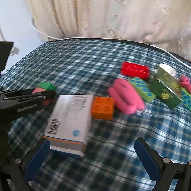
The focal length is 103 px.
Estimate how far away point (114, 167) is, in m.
0.12
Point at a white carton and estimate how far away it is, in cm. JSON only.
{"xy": [69, 120], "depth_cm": 15.1}
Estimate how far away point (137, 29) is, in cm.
30.7
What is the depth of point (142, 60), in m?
0.27
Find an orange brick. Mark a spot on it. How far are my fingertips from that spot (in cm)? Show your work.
Where the fingertips would meet: pixel (93, 137), depth ~ 12.9 cm
Orange brick: pixel (103, 108), depth ~ 15.9 cm
Ahead = object depth - fingertip depth = 15.9 - 12.9 = 3.0 cm
Right of the fingertips ~ 1.6 cm
Down from the fingertips ~ -3.7 cm
Distance = sqrt(ahead**2 + right**2 + down**2) = sqrt(3.0**2 + 1.6**2 + (-3.7)**2) = 5.0 cm
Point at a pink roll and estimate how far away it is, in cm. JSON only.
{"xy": [126, 96], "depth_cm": 17.2}
